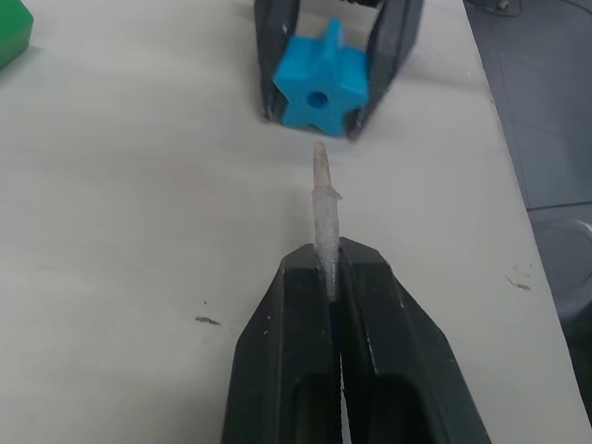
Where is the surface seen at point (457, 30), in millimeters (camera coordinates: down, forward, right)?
(-109, 220, 92)

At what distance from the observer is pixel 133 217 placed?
0.115m

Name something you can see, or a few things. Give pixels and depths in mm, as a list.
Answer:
- blue star-shaped block (317, 77): 129 mm

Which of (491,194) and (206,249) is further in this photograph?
(491,194)

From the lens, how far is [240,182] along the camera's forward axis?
0.128 meters

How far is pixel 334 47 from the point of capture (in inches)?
5.29

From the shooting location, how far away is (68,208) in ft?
0.372

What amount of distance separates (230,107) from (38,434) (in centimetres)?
11.7

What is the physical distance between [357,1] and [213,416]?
6.60 inches

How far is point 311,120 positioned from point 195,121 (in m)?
0.043

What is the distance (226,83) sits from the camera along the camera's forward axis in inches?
6.28

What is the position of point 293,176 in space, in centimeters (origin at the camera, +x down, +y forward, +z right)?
(-1.6, 13.4, -0.1)

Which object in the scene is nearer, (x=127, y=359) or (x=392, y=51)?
(x=127, y=359)

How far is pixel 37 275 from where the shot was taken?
3.94 inches

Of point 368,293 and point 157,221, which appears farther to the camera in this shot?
point 157,221

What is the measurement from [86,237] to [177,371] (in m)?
0.047

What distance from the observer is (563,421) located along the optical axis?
0.099 m

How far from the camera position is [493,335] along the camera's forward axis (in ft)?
0.363
